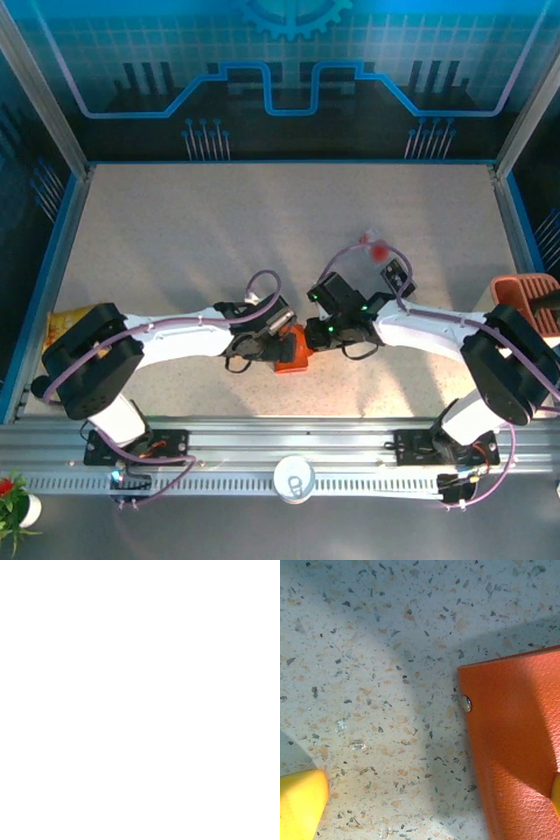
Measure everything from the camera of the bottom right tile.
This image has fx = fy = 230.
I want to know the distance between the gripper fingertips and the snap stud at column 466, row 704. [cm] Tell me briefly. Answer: The snap stud at column 466, row 704 is located 3.5 centimetres from the end effector's fingertips.
